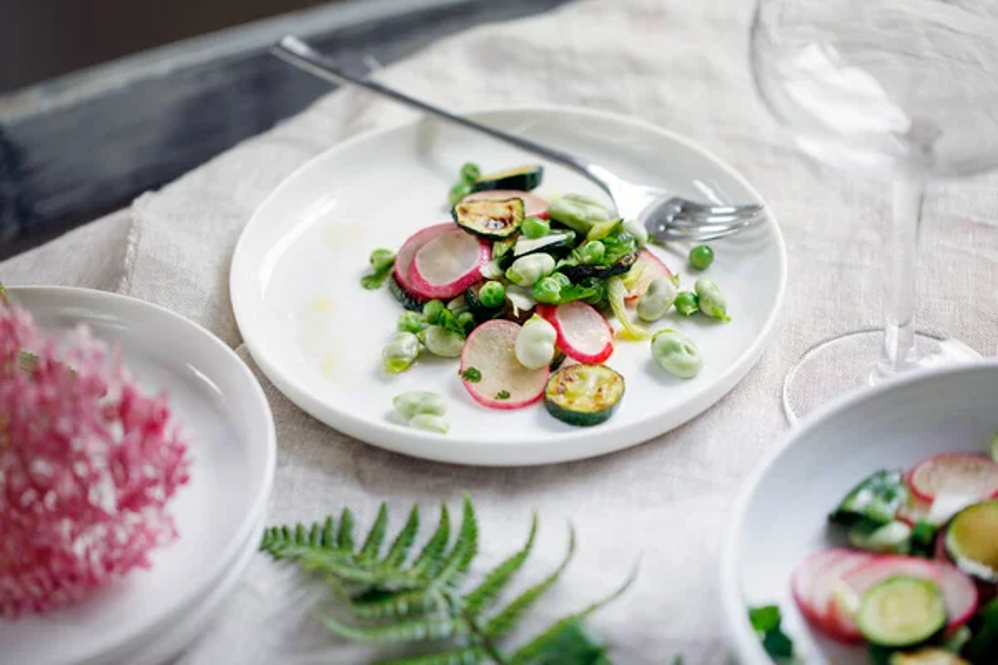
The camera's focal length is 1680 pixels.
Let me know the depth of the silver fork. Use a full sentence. Measured from the camera, the silver fork is 62.2 centimetres away.
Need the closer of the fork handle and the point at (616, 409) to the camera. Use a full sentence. Of the fork handle and the point at (616, 409), the lower depth value goes to the point at (616, 409).
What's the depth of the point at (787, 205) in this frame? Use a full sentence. Looking through the camera, the point at (787, 205) is about 63.8 centimetres away.
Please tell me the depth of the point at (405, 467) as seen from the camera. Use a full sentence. In camera coordinates, the point at (405, 467) has a depth of 52.4 centimetres.
